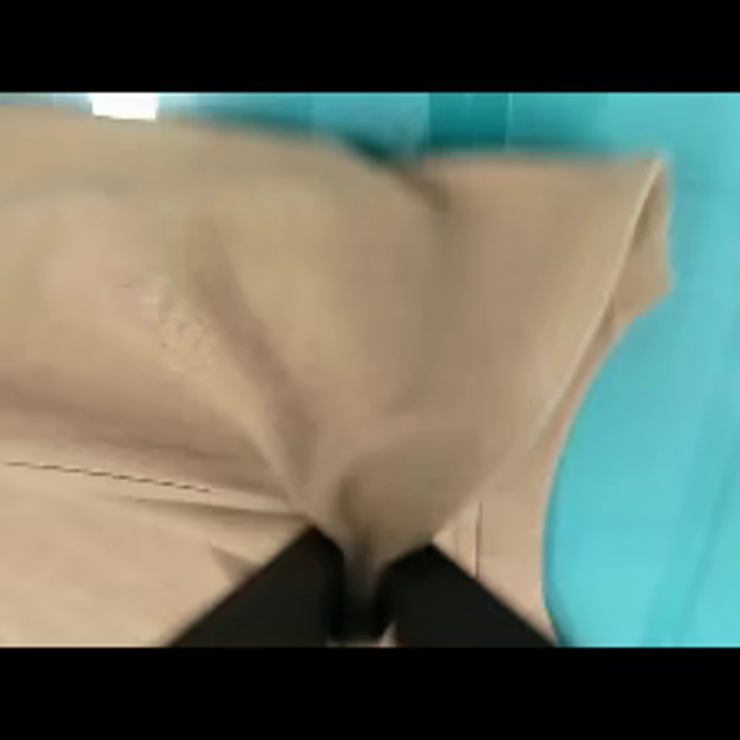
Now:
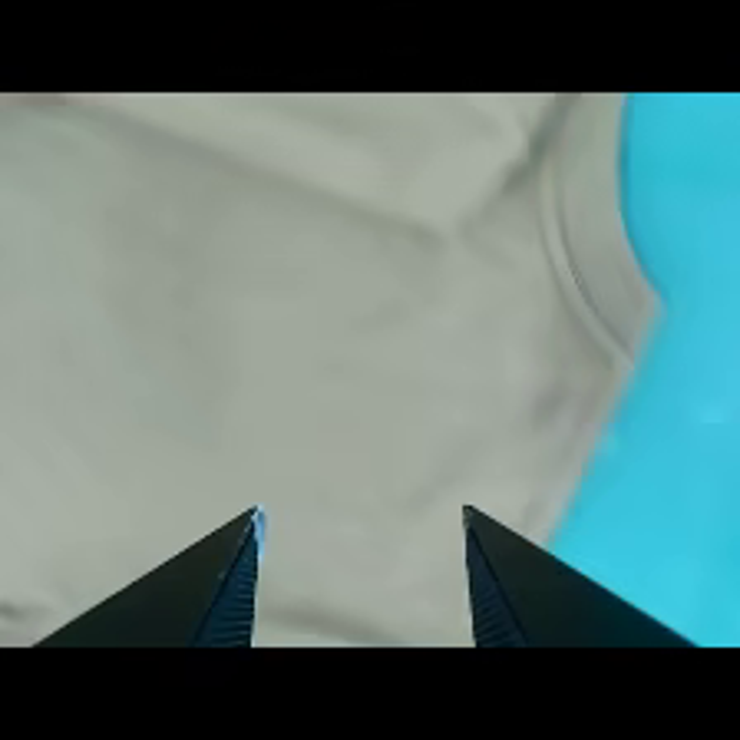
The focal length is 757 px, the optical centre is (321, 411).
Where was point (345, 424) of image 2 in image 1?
out of view
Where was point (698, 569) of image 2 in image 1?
out of view
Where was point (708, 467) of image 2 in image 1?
out of view
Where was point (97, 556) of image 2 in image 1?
out of view
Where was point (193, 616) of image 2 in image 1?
on the gripper
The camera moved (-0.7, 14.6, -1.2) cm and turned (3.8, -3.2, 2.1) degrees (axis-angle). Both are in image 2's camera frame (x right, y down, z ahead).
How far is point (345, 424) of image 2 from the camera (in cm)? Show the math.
Match in image 1: out of view, so can't triangulate
Depth by eye ≈ 30.0 cm
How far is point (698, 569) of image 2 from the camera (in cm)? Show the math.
Match in image 1: out of view, so can't triangulate
Depth by eye ≈ 30.0 cm
